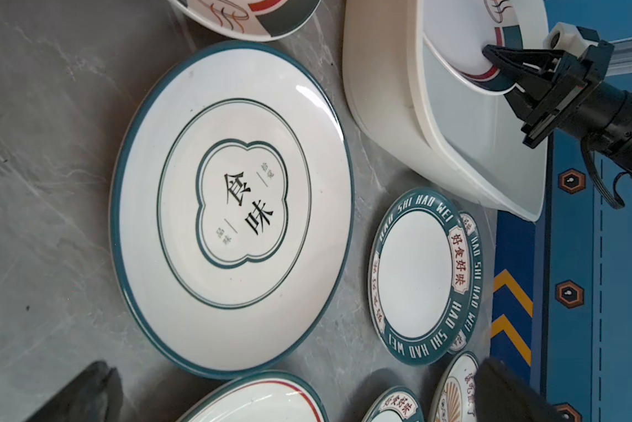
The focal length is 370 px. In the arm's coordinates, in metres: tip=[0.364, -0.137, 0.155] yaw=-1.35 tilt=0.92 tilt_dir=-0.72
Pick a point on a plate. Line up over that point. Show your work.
Plate: at (233, 177)
Where the gripper would land: (89, 282)
Error right in the image: about 0.088 m
Error up in the image: about 0.051 m
Image right, in the arm's axes = (cos(yaw), sin(yaw)) = (cos(-1.35), sin(-1.35)) = (0.219, -0.976)
Image up, in the arm's axes = (-sin(yaw), cos(yaw)) = (0.976, 0.219)
Move = error right * image right + error up * image up = 0.088 * (0.219, -0.976) + 0.051 * (0.976, 0.219) = (0.069, -0.075) m
New position = tip + move = (0.364, -0.137) + (0.069, -0.075) = (0.433, -0.212) m
Distance to move = sqrt(0.069^2 + (-0.075)^2) = 0.102 m
Lined up before the move (within 0.02 m)? 0.102 >= 0.02, so no
